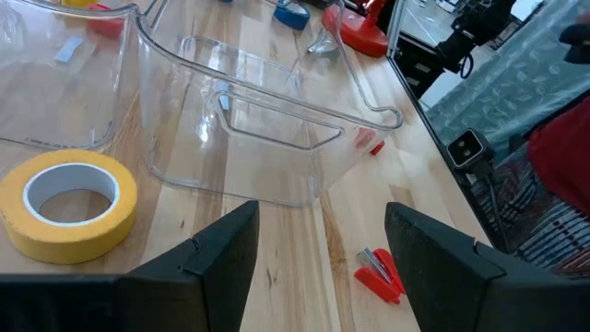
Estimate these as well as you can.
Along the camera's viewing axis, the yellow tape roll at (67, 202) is 7.3 in out.
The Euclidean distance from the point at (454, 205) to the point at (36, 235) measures 17.1 in.
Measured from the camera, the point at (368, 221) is 12.0 in away.
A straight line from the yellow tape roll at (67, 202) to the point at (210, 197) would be 3.6 in long.
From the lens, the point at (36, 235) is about 5.8 in away.
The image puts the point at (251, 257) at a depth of 3.7 in.
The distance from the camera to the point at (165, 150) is 8.3 in.
